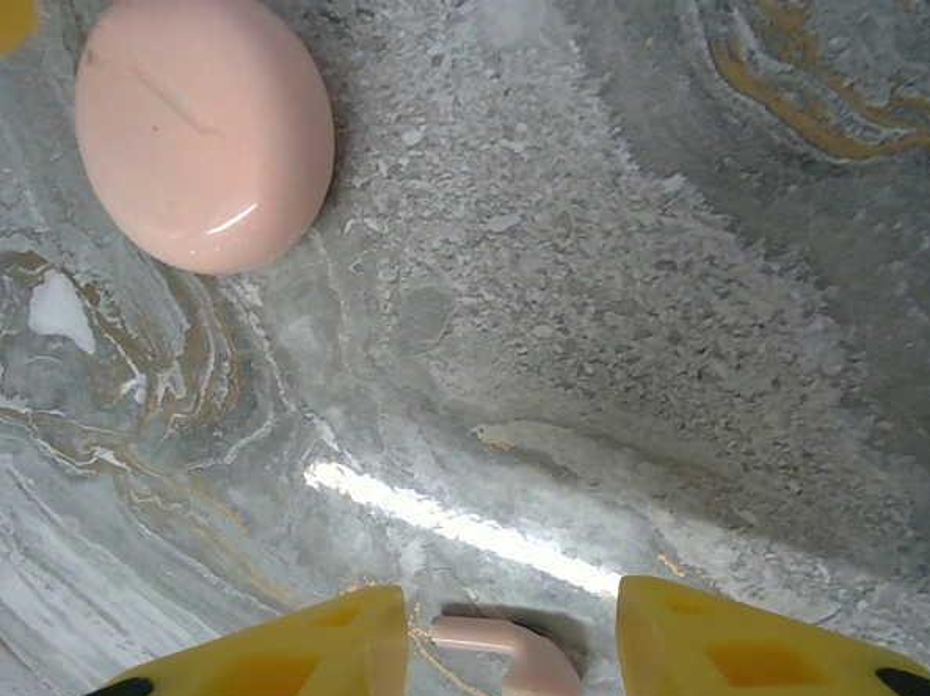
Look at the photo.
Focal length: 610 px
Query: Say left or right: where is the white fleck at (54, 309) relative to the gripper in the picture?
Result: left
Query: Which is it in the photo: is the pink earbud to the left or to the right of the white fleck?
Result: right
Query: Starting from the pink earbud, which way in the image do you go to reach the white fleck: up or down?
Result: up
